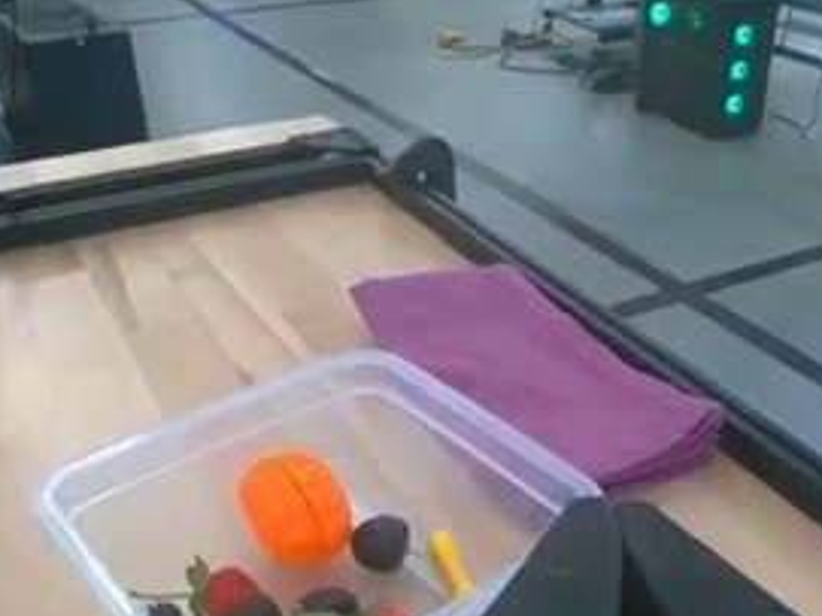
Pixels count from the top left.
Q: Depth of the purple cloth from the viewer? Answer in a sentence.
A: The purple cloth appears at a camera distance of 59.9 cm.
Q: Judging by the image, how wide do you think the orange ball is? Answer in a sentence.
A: The orange ball is roughly 4.0 cm across.
